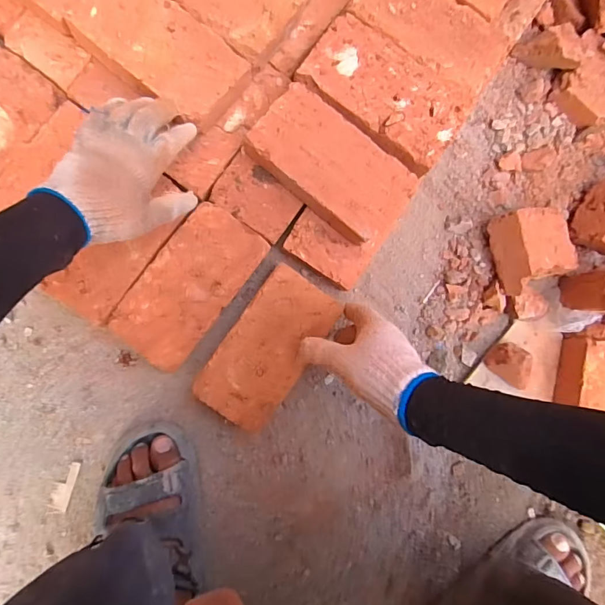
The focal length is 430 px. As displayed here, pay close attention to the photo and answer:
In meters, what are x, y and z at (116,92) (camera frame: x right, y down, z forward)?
(-0.234, -0.262, 0.502)

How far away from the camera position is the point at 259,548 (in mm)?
565

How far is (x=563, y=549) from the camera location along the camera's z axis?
1.963 feet

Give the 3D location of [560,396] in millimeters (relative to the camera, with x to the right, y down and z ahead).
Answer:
(336, 120, 609)

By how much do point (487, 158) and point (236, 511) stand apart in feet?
1.919

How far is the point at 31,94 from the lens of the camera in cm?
49.0

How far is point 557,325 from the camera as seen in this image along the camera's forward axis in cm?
61.4

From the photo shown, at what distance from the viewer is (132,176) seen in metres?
0.397

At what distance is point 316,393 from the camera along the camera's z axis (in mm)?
583

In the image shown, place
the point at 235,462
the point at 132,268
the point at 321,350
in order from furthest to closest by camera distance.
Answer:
the point at 235,462, the point at 132,268, the point at 321,350

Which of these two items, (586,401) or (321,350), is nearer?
(321,350)

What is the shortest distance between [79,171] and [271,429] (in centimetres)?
38.2

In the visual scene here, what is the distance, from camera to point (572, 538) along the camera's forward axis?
0.607 m

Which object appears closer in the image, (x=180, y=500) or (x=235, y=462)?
(x=180, y=500)

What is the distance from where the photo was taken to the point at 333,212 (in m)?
0.495

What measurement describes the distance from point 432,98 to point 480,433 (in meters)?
0.377

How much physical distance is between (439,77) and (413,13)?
89mm

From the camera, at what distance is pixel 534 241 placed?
0.558 metres

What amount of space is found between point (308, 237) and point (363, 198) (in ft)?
0.277

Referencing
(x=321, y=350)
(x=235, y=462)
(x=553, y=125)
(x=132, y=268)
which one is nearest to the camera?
(x=321, y=350)

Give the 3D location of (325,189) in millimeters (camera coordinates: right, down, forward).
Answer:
(23, -134, 494)

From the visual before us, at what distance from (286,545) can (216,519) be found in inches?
3.68

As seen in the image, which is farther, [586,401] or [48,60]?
[586,401]
